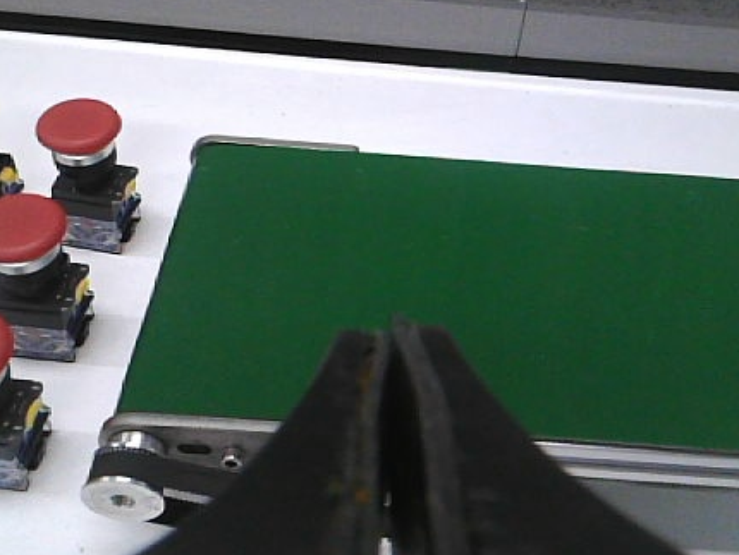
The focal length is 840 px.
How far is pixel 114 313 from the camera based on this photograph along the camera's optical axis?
41.9 centimetres

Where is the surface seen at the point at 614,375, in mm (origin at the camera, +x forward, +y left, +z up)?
(325, -93, -37)

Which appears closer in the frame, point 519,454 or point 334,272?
point 519,454

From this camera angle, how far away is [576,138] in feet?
1.73

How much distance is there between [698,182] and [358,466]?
1.187 ft

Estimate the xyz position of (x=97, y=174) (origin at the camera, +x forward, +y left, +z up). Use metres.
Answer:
(0.408, 0.132, 0.050)

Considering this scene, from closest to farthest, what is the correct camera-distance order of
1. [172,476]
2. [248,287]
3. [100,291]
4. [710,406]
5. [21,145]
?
[172,476], [710,406], [248,287], [100,291], [21,145]

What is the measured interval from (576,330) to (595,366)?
1.8 cm

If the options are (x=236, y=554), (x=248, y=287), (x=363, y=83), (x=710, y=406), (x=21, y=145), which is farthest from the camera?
(x=363, y=83)

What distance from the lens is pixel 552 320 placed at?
341mm

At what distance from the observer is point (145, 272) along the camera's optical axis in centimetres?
43.7

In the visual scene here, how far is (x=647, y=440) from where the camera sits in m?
0.31

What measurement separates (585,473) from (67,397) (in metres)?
0.23

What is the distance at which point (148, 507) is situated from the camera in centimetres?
29.6

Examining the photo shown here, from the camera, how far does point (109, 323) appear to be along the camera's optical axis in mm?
414

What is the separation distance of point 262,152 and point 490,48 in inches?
9.34

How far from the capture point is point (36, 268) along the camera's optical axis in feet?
1.16

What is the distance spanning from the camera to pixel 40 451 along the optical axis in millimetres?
363

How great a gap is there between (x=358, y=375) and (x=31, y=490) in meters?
0.30

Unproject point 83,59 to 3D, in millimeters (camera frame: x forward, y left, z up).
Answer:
(553, 190, 145)

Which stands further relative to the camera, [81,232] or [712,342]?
[81,232]

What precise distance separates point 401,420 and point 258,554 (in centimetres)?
4.6

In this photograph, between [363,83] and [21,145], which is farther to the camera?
[363,83]
